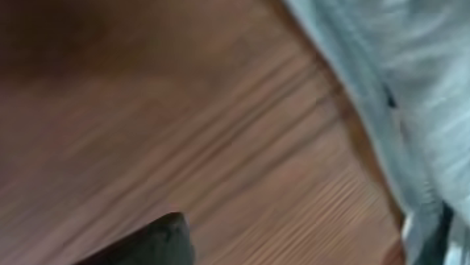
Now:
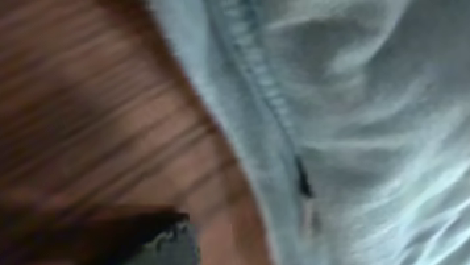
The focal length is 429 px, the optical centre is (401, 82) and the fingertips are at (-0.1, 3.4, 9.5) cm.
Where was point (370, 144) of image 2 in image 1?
[420, 54]
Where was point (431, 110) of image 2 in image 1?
[461, 25]
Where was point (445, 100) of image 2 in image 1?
out of view
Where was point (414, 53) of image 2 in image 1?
out of view
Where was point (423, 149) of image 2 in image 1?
[461, 55]
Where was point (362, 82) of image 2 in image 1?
[407, 12]
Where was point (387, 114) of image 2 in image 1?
[428, 31]
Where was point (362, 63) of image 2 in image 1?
[405, 0]
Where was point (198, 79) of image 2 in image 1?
[307, 25]
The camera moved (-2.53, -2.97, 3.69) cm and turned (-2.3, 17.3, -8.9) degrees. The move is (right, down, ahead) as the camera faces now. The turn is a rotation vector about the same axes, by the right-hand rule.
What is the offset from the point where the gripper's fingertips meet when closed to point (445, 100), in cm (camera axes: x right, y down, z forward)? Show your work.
Match in image 1: out of view, so can't triangulate
Estimated depth ~ 11.5 cm
Right of the camera = (x - centre x) * depth / focal length = (445 - 401) * 11.5 / 429 = 1.2 cm
Down from the camera = (y - centre y) * depth / focal length = (100 - 82) * 11.5 / 429 = 0.5 cm
From the fingertips = (right, down, depth) - fingertips = (1.2, 0.5, 11.5) - (-0.1, 3.4, 9.5) = (1.3, -2.9, 2.0) cm
Would closing now pinch that exact spot? no
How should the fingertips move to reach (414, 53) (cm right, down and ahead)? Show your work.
Match in image 1: out of view, so can't triangulate
Estimated depth ~ 10.6 cm
Right of the camera = (x - centre x) * depth / focal length = (414 - 401) * 10.6 / 429 = 0.3 cm
Down from the camera = (y - centre y) * depth / focal length = (53 - 82) * 10.6 / 429 = -0.7 cm
From the fingertips = (right, down, depth) - fingertips = (0.3, -0.7, 10.6) - (-0.1, 3.4, 9.5) = (0.4, -4.1, 1.1) cm
Would closing now pinch that exact spot? no
